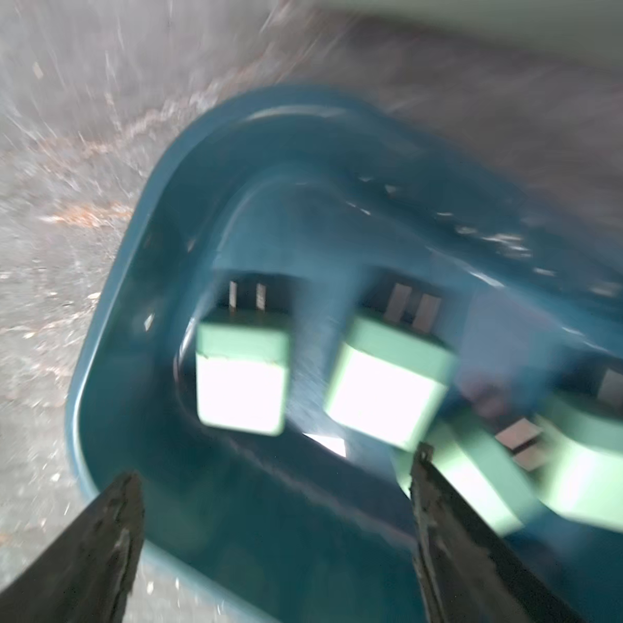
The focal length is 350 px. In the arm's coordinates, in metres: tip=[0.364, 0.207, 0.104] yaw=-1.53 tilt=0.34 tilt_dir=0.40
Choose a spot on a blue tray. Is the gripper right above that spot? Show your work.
Blue tray: pixel (298, 191)
Going straight down, the gripper lands at: (295, 384)
Error right in the picture ≈ 0.000 m
Error up in the picture ≈ 0.089 m
Picture right, in the arm's axes = (cos(yaw), sin(yaw)) = (cos(-1.53), sin(-1.53)) = (0.041, -0.999)
Picture up, in the arm's axes = (-sin(yaw), cos(yaw)) = (0.999, 0.041)
Move = error right · picture right + error up · picture up = 0.000 · (0.041, -0.999) + 0.089 · (0.999, 0.041) = (0.089, 0.004) m
Target = tip + move = (0.364, 0.207) + (0.089, 0.004) = (0.453, 0.211) m
Length of the move = √(0.089² + 0.004²) = 0.089 m
Lined up (within 0.02 m)? 0.089 ≥ 0.02, so no
